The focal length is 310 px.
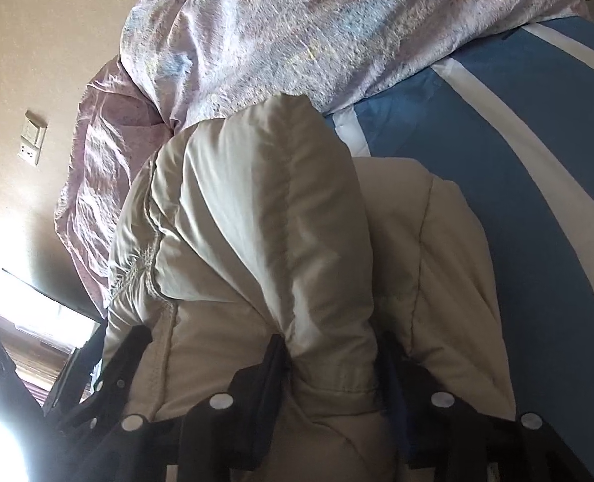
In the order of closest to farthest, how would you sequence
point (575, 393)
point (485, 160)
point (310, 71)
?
point (575, 393) < point (485, 160) < point (310, 71)

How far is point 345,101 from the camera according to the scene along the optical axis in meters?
0.324

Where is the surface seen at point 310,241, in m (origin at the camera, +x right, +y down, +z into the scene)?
(0.005, 0.000, 0.101)

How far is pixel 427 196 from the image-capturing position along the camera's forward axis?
12.3 centimetres

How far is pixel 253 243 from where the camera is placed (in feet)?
0.354

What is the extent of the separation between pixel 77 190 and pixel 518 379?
2.720 ft

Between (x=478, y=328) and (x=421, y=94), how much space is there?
0.253m

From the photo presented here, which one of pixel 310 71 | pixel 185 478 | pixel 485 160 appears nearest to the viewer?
pixel 185 478

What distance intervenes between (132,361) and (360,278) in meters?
0.140

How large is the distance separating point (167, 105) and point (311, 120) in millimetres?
420

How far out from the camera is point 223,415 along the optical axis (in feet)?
0.230

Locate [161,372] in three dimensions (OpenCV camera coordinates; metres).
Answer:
(-0.068, 0.062, 0.127)

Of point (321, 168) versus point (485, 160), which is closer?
point (321, 168)

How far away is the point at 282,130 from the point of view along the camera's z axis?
105mm

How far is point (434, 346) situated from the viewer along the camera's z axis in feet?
0.315

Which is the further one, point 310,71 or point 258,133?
point 310,71

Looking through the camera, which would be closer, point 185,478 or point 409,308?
point 185,478

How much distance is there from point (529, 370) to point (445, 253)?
0.241ft

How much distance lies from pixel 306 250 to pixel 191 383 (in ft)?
0.269

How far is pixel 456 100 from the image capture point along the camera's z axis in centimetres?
22.4

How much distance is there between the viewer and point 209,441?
0.060m

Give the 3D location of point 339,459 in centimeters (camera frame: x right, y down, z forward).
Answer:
(1.2, 7.3, 8.1)

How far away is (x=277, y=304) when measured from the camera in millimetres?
106
